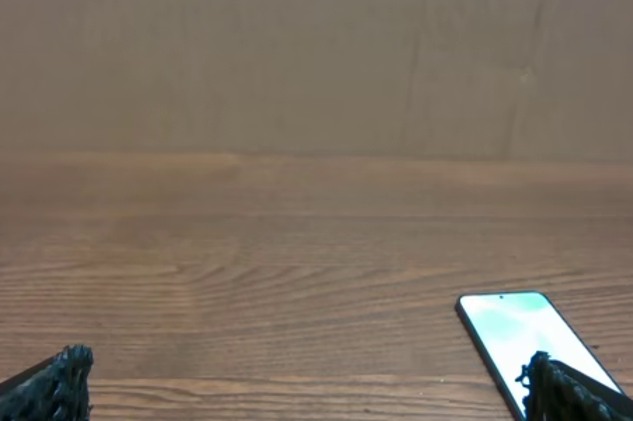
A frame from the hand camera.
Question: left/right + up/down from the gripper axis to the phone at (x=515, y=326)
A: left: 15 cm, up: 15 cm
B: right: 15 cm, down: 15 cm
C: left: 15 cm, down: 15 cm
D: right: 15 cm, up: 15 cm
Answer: B

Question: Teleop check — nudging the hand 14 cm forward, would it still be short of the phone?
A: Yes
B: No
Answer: A

